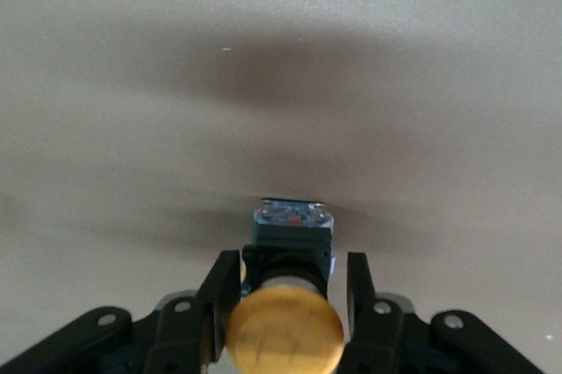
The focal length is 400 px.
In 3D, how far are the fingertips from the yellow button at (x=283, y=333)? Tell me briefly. 43mm away.
